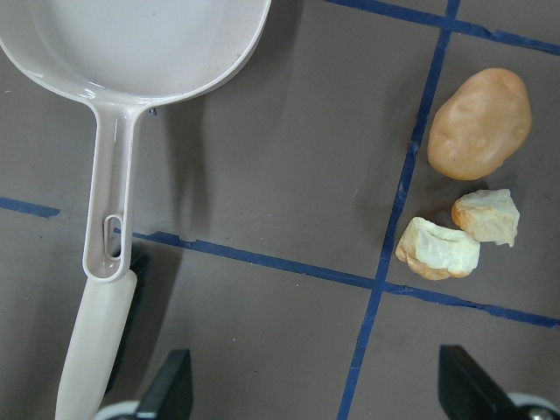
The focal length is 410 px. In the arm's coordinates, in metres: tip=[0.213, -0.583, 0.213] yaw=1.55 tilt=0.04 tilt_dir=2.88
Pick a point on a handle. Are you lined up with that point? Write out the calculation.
Handle: pixel (106, 301)
Where the gripper would land: (294, 258)
Gap right in the picture: about -0.158 m
Gap up in the picture: about -0.025 m
Picture right, in the arm's axes = (cos(yaw), sin(yaw)) = (cos(1.55), sin(1.55)) = (0.021, 1.000)
Picture up, in the arm's axes = (-sin(yaw), cos(yaw)) = (-1.000, 0.021)
Move = gap right * picture right + gap up * picture up = -0.158 * (0.021, 1.000) + (-0.025) * (-1.000, 0.021) = (0.022, -0.159) m
Goal = tip + move = (0.213, -0.583) + (0.022, -0.159) = (0.235, -0.742) m
Length of the move = sqrt(0.022^2 + (-0.159)^2) = 0.161 m
Lined up (within 0.02 m)? 0.161 >= 0.02, so no
